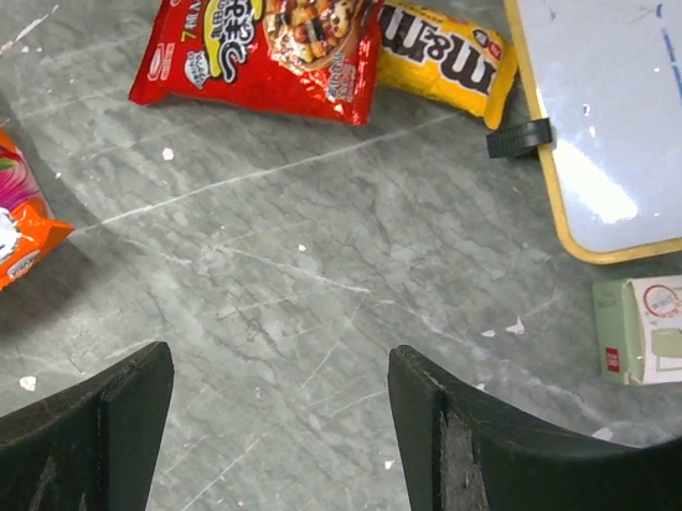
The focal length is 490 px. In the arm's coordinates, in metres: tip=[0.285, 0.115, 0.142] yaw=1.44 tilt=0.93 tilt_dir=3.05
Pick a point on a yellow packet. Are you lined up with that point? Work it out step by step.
Yellow packet: pixel (439, 56)
Where the gripper would land, going straight down: (304, 333)
Error right in the picture ≈ 0.071 m
Error up in the picture ≈ 0.145 m
Picture right, in the arm's axes = (cos(yaw), sin(yaw)) = (cos(1.44), sin(1.44)) = (0.130, 0.991)
Picture up, in the arm's axes = (-sin(yaw), cos(yaw)) = (-0.991, 0.130)
Move = error right × picture right + error up × picture up = 0.071 × (0.130, 0.991) + 0.145 × (-0.991, 0.130) = (-0.134, 0.089) m
Goal = tip + move = (0.285, 0.115) + (-0.134, 0.089) = (0.151, 0.204) m
Length of the move = √((-0.134)² + 0.089²) = 0.161 m
Lined up (within 0.02 m)? 0.161 ≥ 0.02, so no
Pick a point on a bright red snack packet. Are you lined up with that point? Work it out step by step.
Bright red snack packet: pixel (290, 56)
Where the gripper would land, going straight down: (304, 333)
Error right in the picture ≈ -0.006 m
Error up in the picture ≈ 0.134 m
Picture right, in the arm's axes = (cos(yaw), sin(yaw)) = (cos(1.44), sin(1.44)) = (0.130, 0.991)
Picture up, in the arm's axes = (-sin(yaw), cos(yaw)) = (-0.991, 0.130)
Move = error right × picture right + error up × picture up = -0.006 × (0.130, 0.991) + 0.134 × (-0.991, 0.130) = (-0.134, 0.011) m
Goal = tip + move = (0.285, 0.115) + (-0.134, 0.011) = (0.151, 0.126) m
Length of the move = √((-0.134)² + 0.011²) = 0.134 m
Lined up (within 0.02 m)? 0.134 ≥ 0.02, so no
